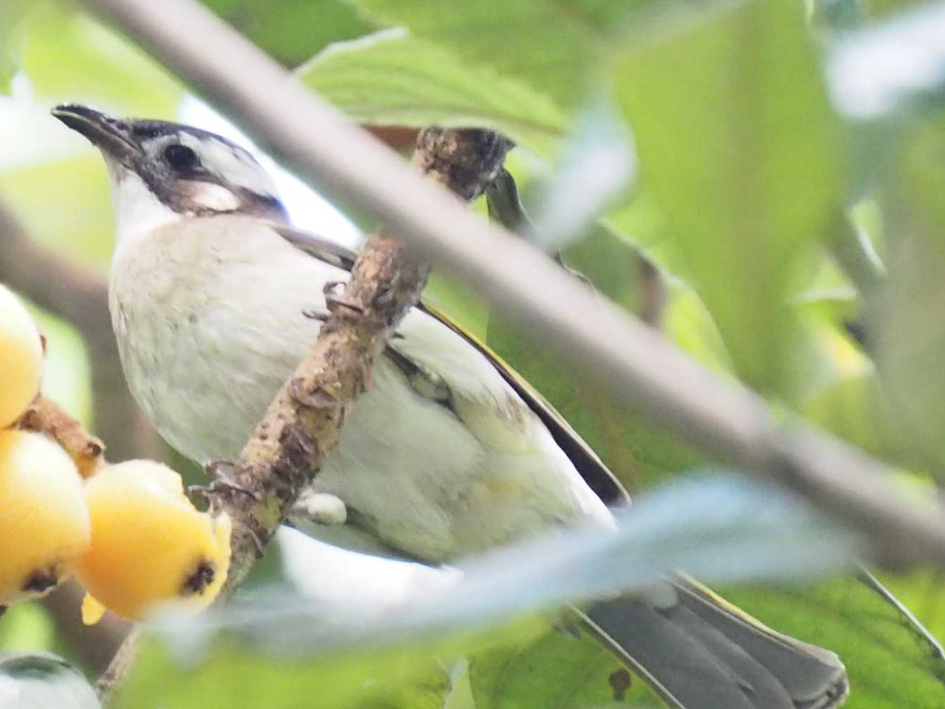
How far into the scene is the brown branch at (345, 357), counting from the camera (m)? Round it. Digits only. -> 0.53
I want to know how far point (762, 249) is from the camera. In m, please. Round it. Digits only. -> 0.34
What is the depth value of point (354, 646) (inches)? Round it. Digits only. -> 13
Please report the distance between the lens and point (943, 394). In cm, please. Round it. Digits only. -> 34
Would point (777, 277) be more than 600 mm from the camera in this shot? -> No
